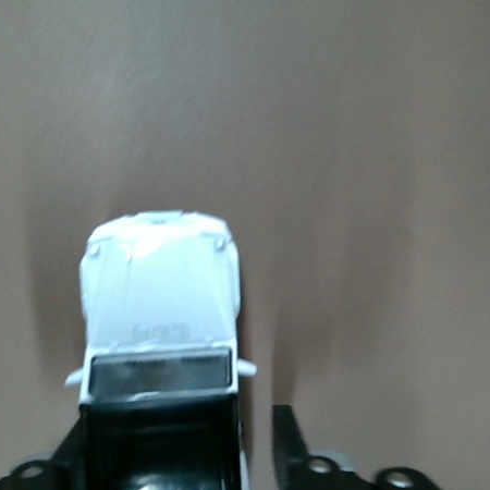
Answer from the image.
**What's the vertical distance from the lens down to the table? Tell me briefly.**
It's 159 mm up.

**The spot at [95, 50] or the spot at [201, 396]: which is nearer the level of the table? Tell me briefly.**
The spot at [95, 50] is lower.

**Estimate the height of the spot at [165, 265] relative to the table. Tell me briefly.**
It's 28 mm up.

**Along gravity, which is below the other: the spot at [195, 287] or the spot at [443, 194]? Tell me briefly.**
It's the spot at [443, 194].

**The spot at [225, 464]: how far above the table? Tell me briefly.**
It's 41 mm up.

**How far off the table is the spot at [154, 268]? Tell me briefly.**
It's 28 mm up.

